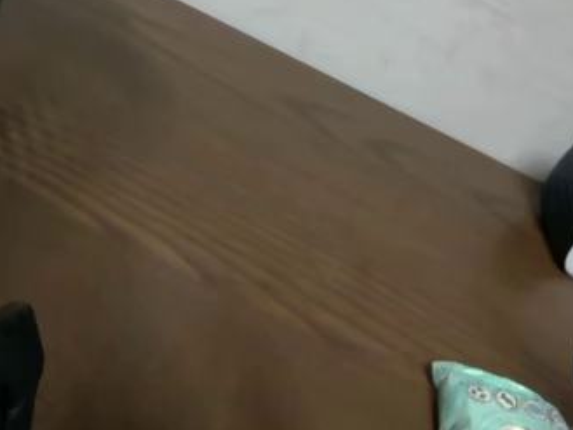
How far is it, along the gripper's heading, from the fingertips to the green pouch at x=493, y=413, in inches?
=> Something like 5.0 inches.
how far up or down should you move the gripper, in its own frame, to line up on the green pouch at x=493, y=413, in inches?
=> You'd move 7.2 inches down.
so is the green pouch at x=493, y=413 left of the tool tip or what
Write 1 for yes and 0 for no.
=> 0
